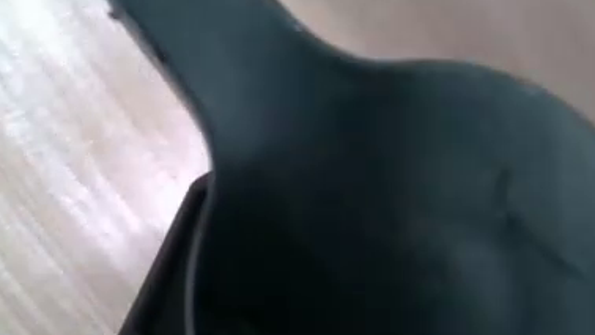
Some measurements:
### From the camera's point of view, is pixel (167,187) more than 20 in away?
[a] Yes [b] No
b

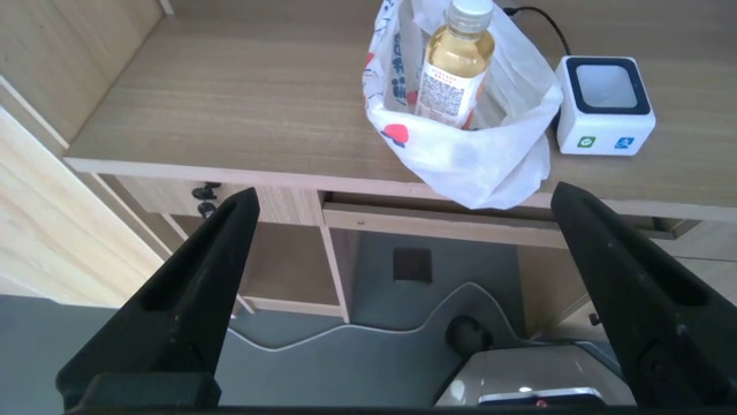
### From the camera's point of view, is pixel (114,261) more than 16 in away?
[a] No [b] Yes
b

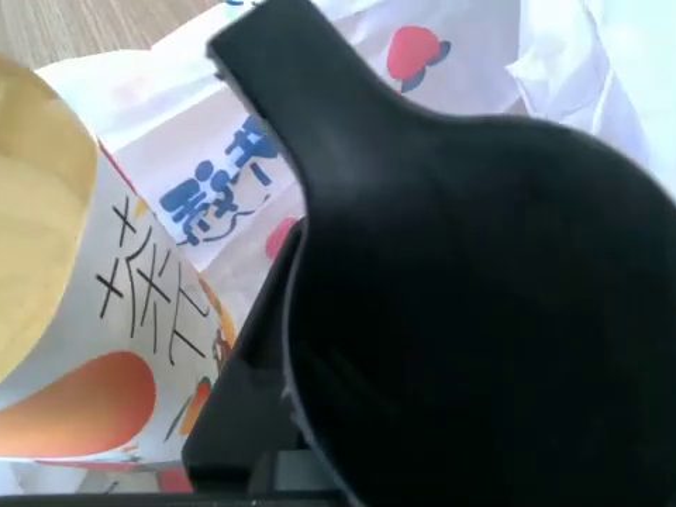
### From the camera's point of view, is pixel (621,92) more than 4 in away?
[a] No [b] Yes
b

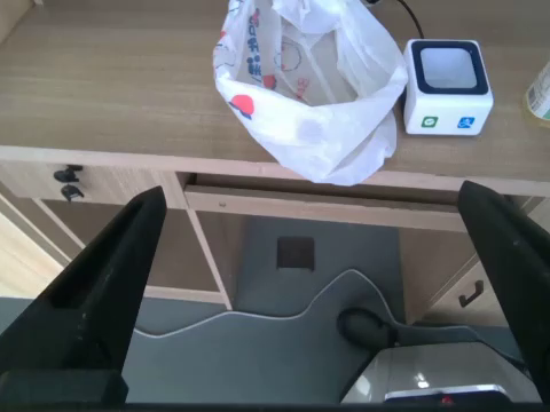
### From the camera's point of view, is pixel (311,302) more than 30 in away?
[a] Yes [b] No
a

